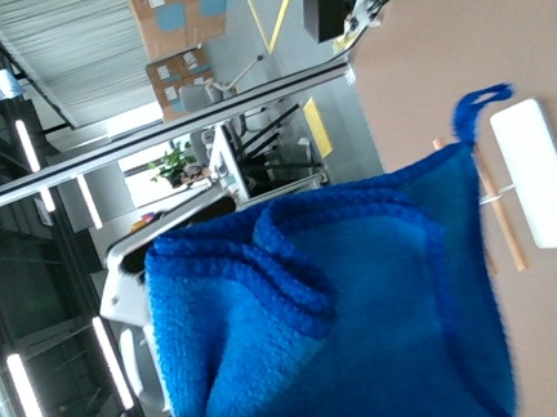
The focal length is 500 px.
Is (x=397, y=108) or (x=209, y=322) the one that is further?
(x=397, y=108)

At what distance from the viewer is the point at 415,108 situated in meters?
1.048

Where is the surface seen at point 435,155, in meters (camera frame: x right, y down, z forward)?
(0.051, -0.017, 0.171)

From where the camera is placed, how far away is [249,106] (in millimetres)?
1224

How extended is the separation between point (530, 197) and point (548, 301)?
18.9 centimetres

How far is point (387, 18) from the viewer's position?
103.9cm

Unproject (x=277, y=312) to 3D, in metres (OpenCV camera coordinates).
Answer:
(0.000, 0.024, 0.115)

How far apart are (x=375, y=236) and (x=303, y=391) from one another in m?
0.048

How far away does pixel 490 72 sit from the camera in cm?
81.6

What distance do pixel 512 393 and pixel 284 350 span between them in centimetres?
8.1

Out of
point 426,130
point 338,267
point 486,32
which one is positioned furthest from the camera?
point 426,130

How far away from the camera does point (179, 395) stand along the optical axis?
12.1 centimetres

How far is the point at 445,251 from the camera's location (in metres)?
0.153

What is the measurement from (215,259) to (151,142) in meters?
1.121

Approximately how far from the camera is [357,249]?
0.144 metres

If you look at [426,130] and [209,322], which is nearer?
[209,322]

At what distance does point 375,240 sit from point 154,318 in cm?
6.6

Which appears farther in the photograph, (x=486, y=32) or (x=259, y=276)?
(x=486, y=32)

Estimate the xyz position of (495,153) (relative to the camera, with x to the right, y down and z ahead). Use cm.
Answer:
(35.7, -8.9, 85.9)

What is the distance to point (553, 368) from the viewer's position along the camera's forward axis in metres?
0.896

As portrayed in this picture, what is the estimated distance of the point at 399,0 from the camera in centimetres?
98.3

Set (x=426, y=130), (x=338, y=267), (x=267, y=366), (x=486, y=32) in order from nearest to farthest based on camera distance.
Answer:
1. (x=267, y=366)
2. (x=338, y=267)
3. (x=486, y=32)
4. (x=426, y=130)
